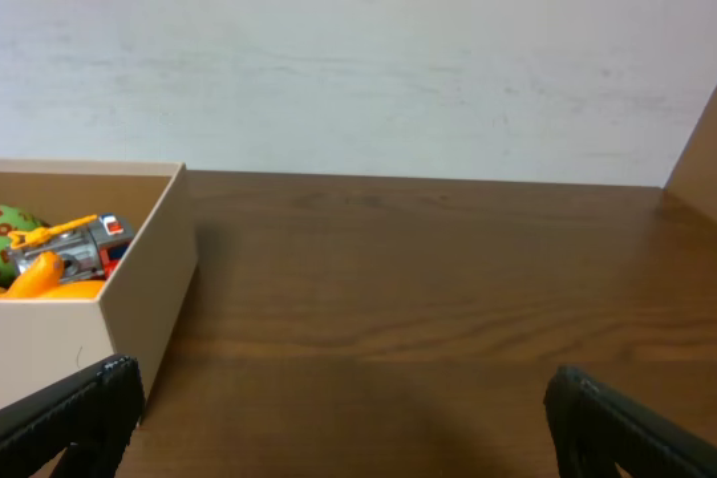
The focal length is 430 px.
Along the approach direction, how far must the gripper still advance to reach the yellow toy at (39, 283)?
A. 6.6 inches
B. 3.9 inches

A

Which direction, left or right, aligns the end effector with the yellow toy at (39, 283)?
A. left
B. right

A

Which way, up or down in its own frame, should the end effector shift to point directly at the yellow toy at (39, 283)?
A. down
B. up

A

